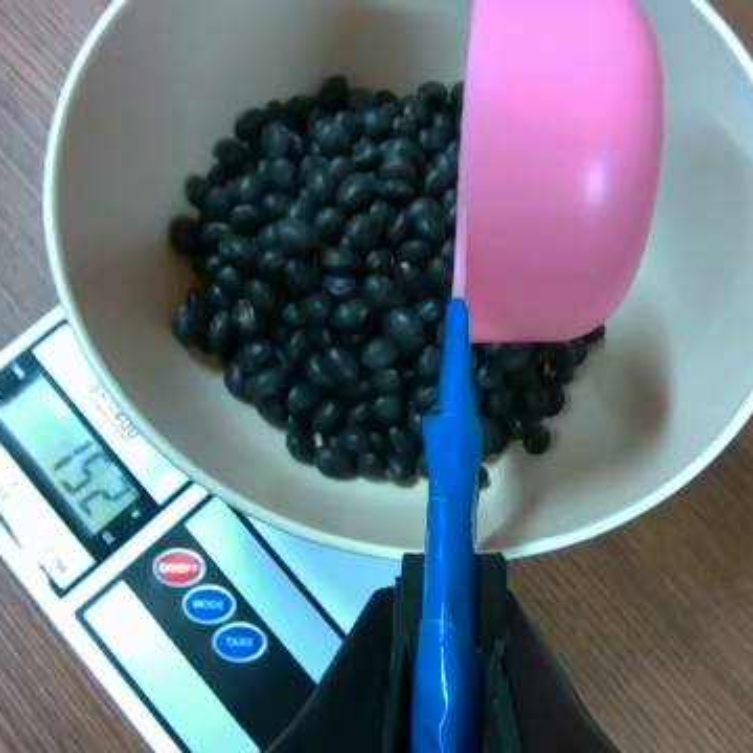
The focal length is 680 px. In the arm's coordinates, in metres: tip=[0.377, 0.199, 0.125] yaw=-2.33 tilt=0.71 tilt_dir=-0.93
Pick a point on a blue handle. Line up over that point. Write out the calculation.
Blue handle: at (448, 544)
Spot straight below the gripper: (447, 624)
Offset right in the image ≈ -0.003 m
Offset up in the image ≈ 0.011 m
Image right, in the arm's axes = (cos(yaw), sin(yaw)) = (cos(-2.33), sin(-2.33)) = (-0.688, -0.725)
Image up, in the arm's axes = (-sin(yaw), cos(yaw)) = (0.725, -0.688)
Move = offset right × image right + offset up × image up = -0.003 × (-0.688, -0.725) + 0.011 × (0.725, -0.688) = (0.010, -0.005) m
Target = tip + move = (0.377, 0.199) + (0.010, -0.005) = (0.387, 0.194) m
Length of the move = √(0.010² + (-0.005)²) = 0.011 m
Lined up before the move (within 0.02 m)? 0.011 < 0.02, so yes
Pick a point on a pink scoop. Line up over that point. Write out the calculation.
Pink scoop: at (565, 90)
Spot straight below the gripper: (447, 624)
Offset right in the image ≈ 0.016 m
Offset up in the image ≈ 0.080 m
Image right, in the arm's axes = (cos(yaw), sin(yaw)) = (cos(-2.33), sin(-2.33)) = (-0.688, -0.725)
Image up, in the arm's axes = (-sin(yaw), cos(yaw)) = (0.725, -0.688)
Move = offset right × image right + offset up × image up = 0.016 × (-0.688, -0.725) + 0.080 × (0.725, -0.688) = (0.047, -0.067) m
Target = tip + move = (0.377, 0.199) + (0.047, -0.067) = (0.424, 0.132) m
Length of the move = √(0.047² + (-0.067)²) = 0.082 m
Lined up before the move (within 0.02 m)? 0.082 ≥ 0.02, so no
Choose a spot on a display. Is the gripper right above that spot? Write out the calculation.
Display: at (82, 471)
Spot straight below the gripper: (447, 624)
Offset right in the image ≈ -0.096 m
Offset up in the image ≈ 0.034 m
Image right, in the arm's axes = (cos(yaw), sin(yaw)) = (cos(-2.33), sin(-2.33)) = (-0.688, -0.725)
Image up, in the arm's axes = (-sin(yaw), cos(yaw)) = (0.725, -0.688)
Move = offset right × image right + offset up × image up = -0.096 × (-0.688, -0.725) + 0.034 × (0.725, -0.688) = (0.091, 0.046) m
Target = tip + move = (0.377, 0.199) + (0.091, 0.046) = (0.468, 0.245) m
Length of the move = √(0.091² + 0.046²) = 0.102 m
Lined up (within 0.02 m)? 0.102 ≥ 0.02, so no
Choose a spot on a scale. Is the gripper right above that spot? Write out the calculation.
Scale: at (201, 607)
Spot straight below the gripper: (447, 624)
Offset right in the image ≈ -0.057 m
Offset up in the image ≈ -0.005 m (as if seen from straight overhead; perspective puts the point's pixel above the landing spot)
Image right, in the arm's axes = (cos(yaw), sin(yaw)) = (cos(-2.33), sin(-2.33)) = (-0.688, -0.725)
Image up, in the arm's axes = (-sin(yaw), cos(yaw)) = (0.725, -0.688)
Move = offset right × image right + offset up × image up = -0.057 × (-0.688, -0.725) + (-0.005) × (0.725, -0.688) = (0.036, 0.045) m
Target = tip + move = (0.377, 0.199) + (0.036, 0.045) = (0.413, 0.244) m
Length of the move = √(0.036² + 0.045²) = 0.058 m
Lined up (within 0.02 m)? 0.058 ≥ 0.02, so no
